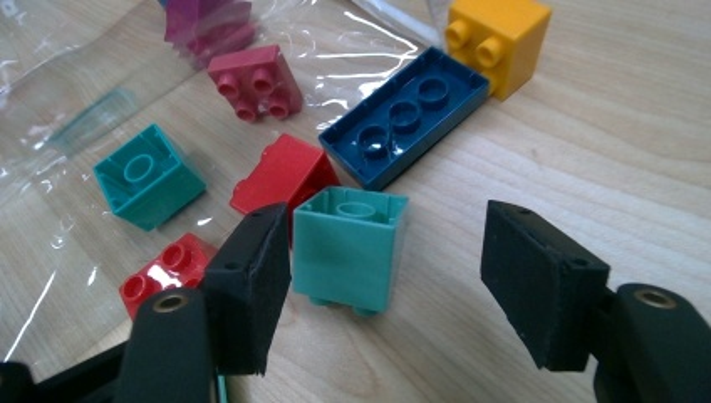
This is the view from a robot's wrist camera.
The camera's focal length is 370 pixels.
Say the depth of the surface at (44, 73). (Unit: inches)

The surface at (44, 73) sits about 9.2 inches away.

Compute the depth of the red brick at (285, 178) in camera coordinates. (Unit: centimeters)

Maybe 11.7 centimeters.

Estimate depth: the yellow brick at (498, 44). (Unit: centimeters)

I'd say 12.8 centimeters.

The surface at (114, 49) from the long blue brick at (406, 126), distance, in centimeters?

Somewhere around 20.6 centimeters.

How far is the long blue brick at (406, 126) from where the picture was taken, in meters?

Close to 0.138 meters.

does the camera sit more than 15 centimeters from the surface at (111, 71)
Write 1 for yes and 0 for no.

1

